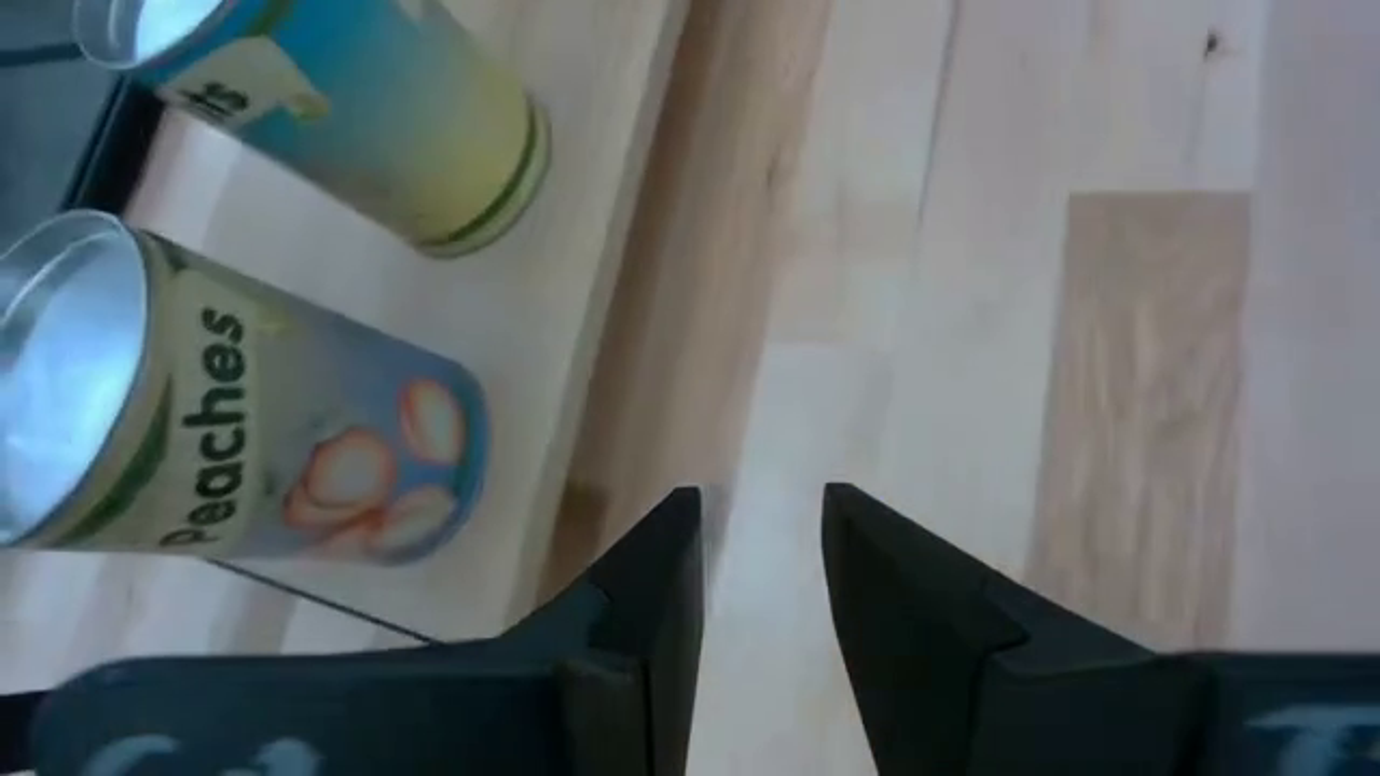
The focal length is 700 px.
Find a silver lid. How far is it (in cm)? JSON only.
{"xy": [74, 281], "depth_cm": 14.1}
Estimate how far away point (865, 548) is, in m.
0.08
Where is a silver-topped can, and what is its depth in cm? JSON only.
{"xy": [231, 427], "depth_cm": 13.6}
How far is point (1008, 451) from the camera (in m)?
0.20
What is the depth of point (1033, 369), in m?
0.20
